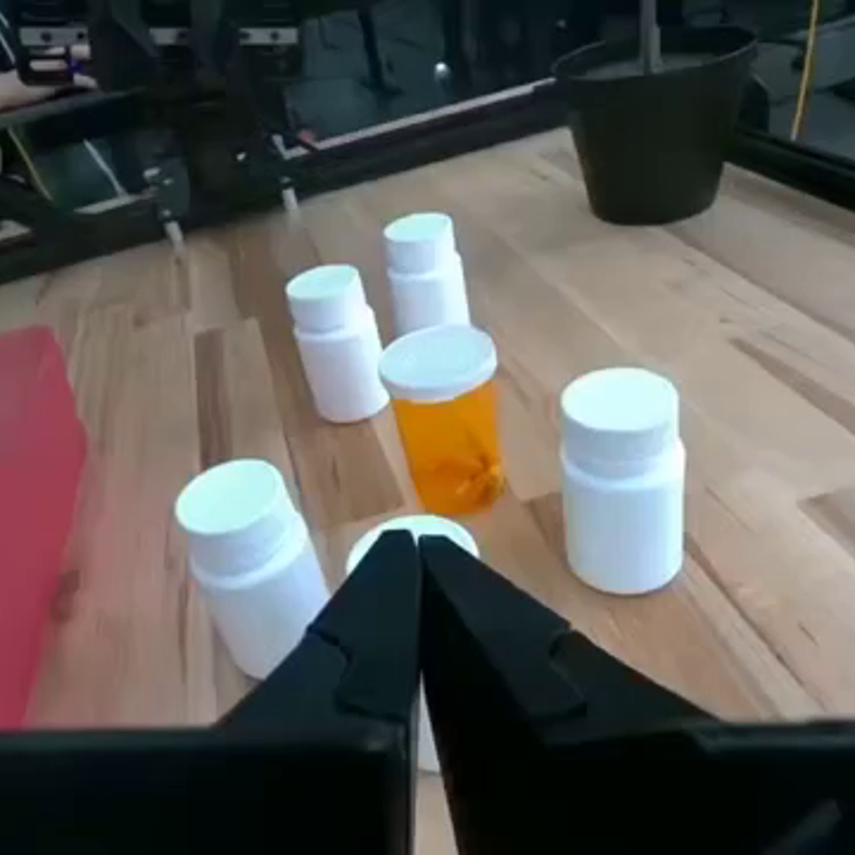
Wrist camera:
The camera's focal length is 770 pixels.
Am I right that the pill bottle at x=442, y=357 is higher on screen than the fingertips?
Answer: yes
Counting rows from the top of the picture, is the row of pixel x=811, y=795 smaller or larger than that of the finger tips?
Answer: larger
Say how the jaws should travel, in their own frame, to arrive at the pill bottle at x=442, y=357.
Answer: right: 23 mm, down: 23 mm, forward: 189 mm
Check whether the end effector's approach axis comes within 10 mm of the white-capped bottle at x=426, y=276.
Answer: no
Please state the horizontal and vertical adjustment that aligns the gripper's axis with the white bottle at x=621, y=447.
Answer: right: 69 mm, down: 31 mm
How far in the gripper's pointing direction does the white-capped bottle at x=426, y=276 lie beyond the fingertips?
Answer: 302 mm
